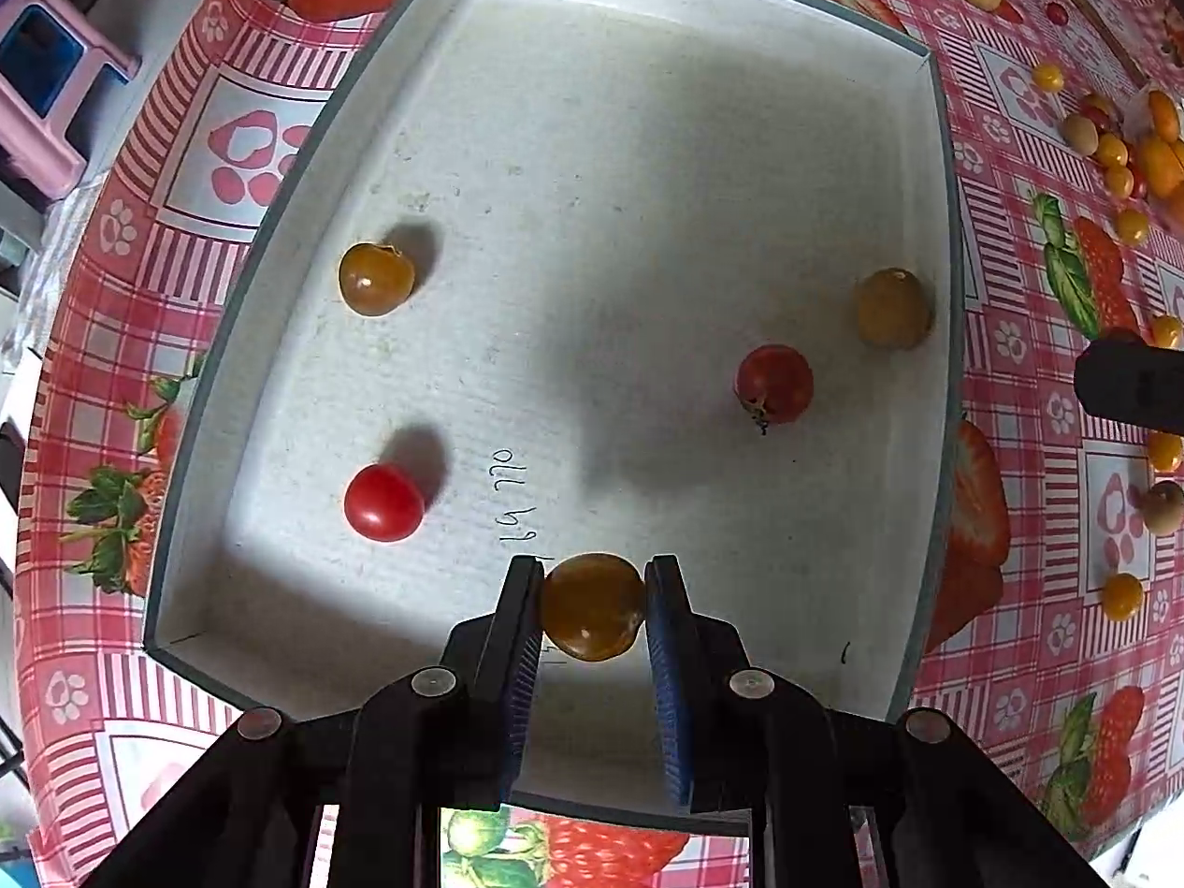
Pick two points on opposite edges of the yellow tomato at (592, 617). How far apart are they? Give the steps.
Actual span ~ 2.3 cm
Endpoints: (592, 553), (592, 662)
Span in the image = 662 - 553 = 109 px
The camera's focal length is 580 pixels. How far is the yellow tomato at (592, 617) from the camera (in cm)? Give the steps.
Distance from the camera = focal length * actual span / span in the image = 580 * 2.3 / 109 = 12.2 cm
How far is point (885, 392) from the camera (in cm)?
18.0
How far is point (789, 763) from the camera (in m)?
0.063
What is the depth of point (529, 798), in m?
0.121
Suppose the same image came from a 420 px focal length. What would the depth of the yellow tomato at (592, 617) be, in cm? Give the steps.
Distance from the camera = focal length * actual span / span in the image = 420 * 2.3 / 109 = 8.9 cm
